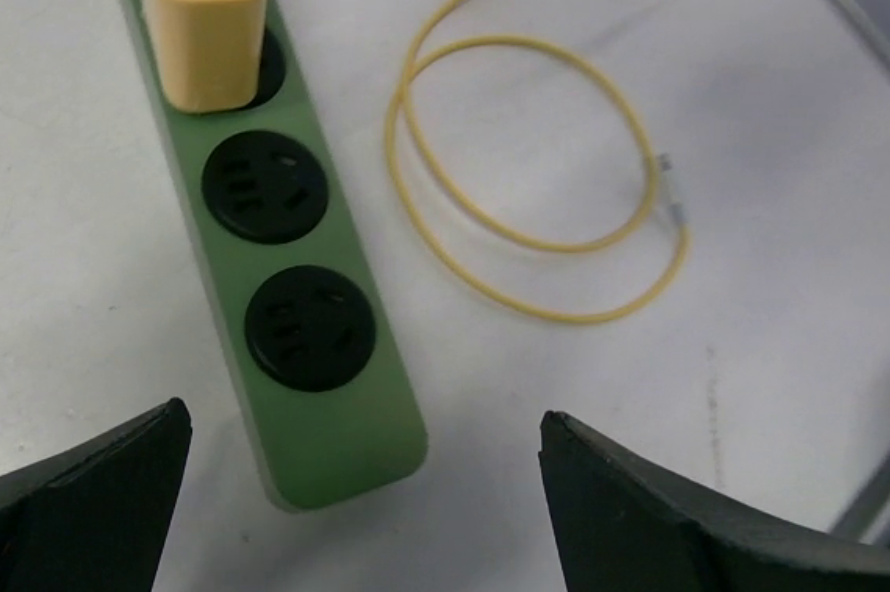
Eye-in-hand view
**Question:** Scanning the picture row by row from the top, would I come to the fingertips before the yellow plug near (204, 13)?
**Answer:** no

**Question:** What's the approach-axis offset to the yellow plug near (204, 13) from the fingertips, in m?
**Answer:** 0.069

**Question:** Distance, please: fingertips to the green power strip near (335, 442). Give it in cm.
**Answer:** 2.0

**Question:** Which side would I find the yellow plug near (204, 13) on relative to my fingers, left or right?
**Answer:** left

